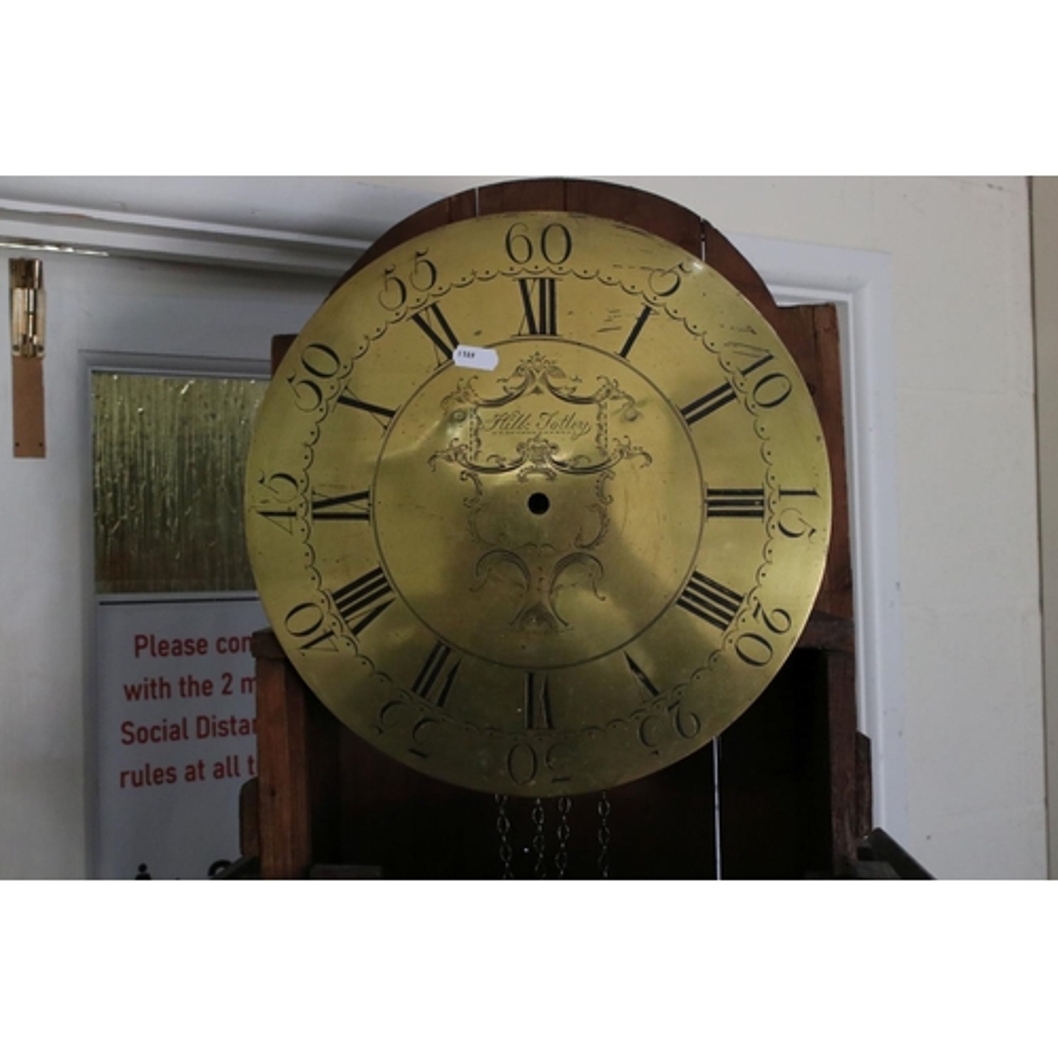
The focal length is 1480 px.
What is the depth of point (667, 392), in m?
0.885
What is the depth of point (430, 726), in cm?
88.1
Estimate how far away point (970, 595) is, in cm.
129.4
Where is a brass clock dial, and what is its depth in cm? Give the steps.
Position in the image: (538, 504)
Edges: (276, 377), (800, 627)
Apparent size = √((800 - 276)² + (627 - 377)²) = 581 px
Actual size ≈ 34.7 cm
Distance from the camera = focal length × actual size / apparent size = 1480 × 34.7 / 581 = 88.4 cm
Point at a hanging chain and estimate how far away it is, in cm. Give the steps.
Position in the image: (604, 834)
Edges: (604, 790), (604, 877)
Apparent size = 877 - 790 = 87 px
Actual size ≈ 6.2 cm
Distance from the camera = focal length × actual size / apparent size = 1480 × 6.2 / 87 = 105.5 cm
